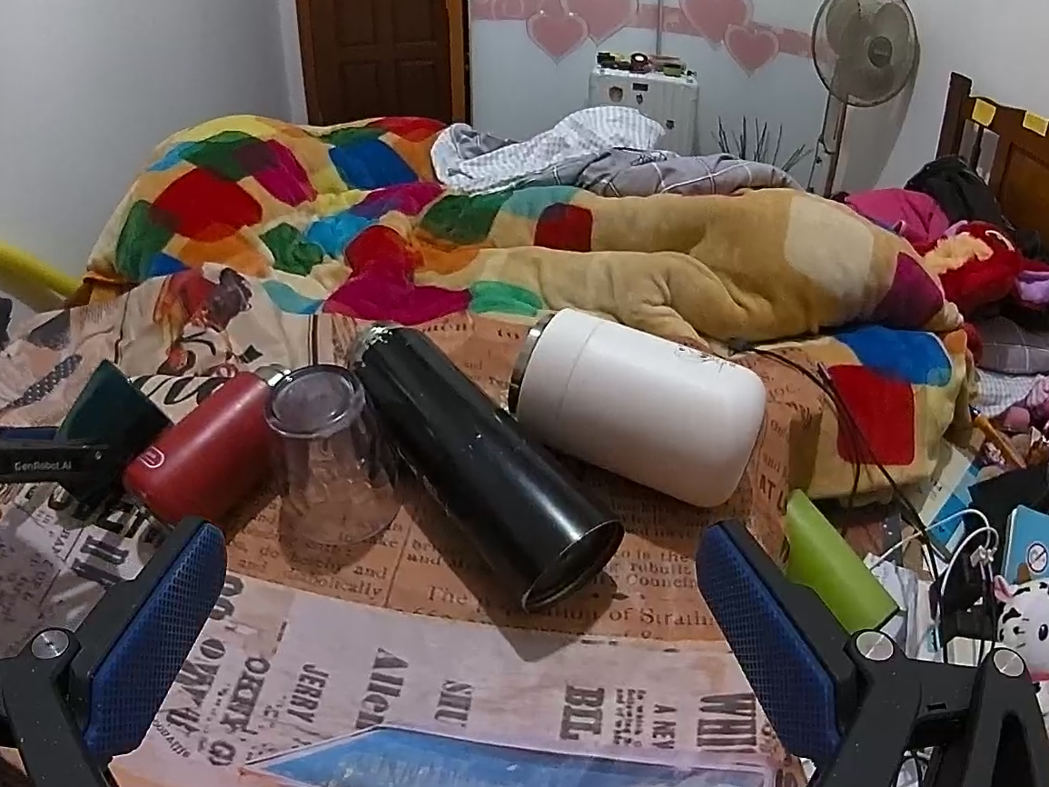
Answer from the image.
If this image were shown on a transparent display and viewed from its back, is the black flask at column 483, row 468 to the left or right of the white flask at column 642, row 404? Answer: right
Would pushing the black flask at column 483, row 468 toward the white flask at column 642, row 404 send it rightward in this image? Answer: yes
